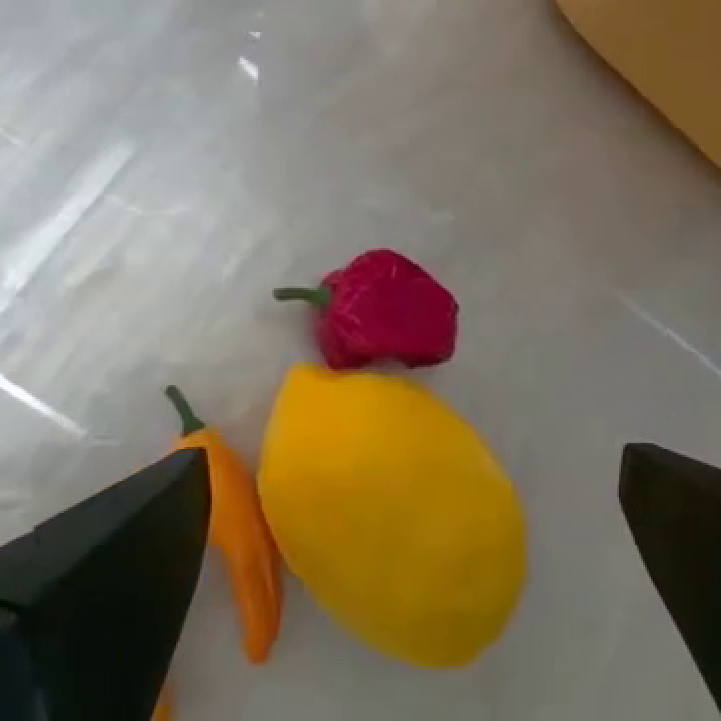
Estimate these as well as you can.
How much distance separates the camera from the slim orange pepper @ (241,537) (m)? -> ~0.140 m.
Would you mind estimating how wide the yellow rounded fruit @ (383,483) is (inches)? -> ~1.8 in.
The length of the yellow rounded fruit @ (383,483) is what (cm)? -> ~6.4 cm.
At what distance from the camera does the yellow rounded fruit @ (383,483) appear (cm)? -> ~11.9 cm.
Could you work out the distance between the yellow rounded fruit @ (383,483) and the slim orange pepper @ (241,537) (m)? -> ~0.039 m.
